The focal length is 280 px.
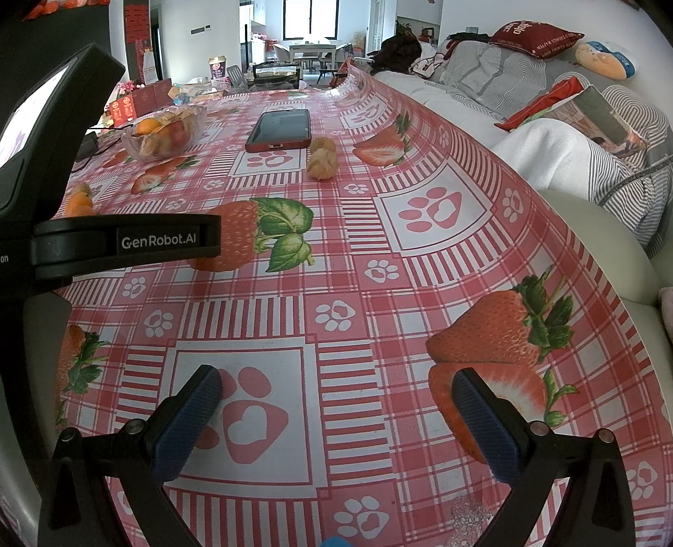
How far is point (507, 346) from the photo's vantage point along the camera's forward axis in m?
0.11

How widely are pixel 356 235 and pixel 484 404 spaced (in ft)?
0.42

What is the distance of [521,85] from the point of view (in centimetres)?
104.4

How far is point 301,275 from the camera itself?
6.06 inches

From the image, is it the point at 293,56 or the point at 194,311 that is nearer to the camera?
the point at 194,311

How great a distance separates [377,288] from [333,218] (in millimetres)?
67

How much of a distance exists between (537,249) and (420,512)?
0.432ft

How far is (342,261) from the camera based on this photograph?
6.34 inches

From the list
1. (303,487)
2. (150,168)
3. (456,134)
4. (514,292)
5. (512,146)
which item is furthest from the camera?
(512,146)

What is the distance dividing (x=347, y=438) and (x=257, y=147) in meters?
0.29

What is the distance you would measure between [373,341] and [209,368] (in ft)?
0.25

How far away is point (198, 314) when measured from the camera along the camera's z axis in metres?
0.13

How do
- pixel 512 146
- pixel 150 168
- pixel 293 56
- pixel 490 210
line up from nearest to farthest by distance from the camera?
pixel 490 210
pixel 150 168
pixel 512 146
pixel 293 56

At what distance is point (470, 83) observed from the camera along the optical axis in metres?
1.47

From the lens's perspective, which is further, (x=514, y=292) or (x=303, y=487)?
(x=514, y=292)

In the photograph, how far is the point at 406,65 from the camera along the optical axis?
203.0 cm

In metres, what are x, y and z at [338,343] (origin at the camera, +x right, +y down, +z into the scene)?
(0.001, 0.033, 0.125)

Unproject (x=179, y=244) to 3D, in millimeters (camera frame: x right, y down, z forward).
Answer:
(-70, -14, 108)

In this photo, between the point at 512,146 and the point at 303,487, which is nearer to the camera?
the point at 303,487

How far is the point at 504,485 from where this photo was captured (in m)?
0.07

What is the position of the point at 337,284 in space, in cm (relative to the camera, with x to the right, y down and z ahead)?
(0.1, 0.6, 15.0)

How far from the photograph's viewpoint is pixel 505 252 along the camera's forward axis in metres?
0.13

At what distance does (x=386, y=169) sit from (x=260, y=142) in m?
0.15
